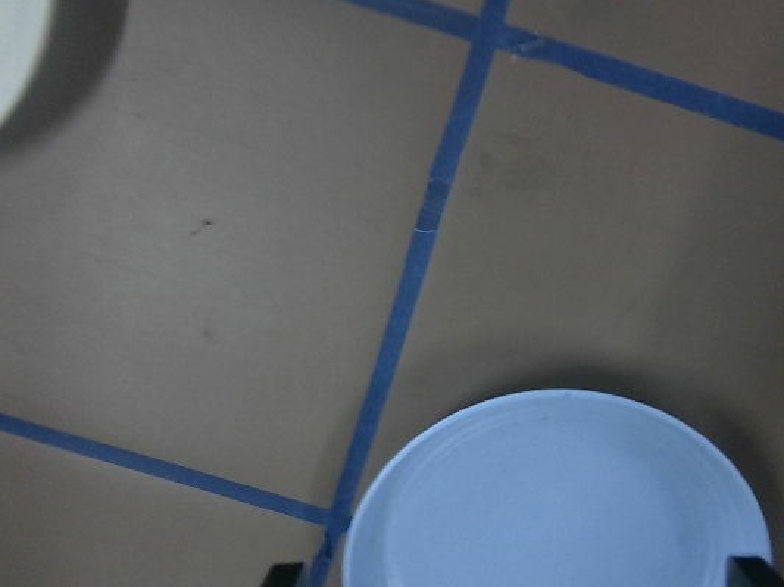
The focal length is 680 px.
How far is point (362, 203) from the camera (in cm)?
29.2
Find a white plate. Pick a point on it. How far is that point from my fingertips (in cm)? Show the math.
Where the fingertips would meet: at (513, 579), depth ≈ 16.0 cm
White plate: at (549, 537), depth ≈ 33.8 cm
Ahead = object depth - fingertip depth = 33.8 - 16.0 = 17.8 cm
Right of the fingertips ≈ 3.0 cm
Down from the fingertips ≈ 4.6 cm
Straight-line distance = √(ahead² + right² + down²) = √(17.8² + 3.0² + 4.6²) = 18.6 cm
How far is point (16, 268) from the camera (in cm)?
30.7
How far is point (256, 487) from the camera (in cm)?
33.7
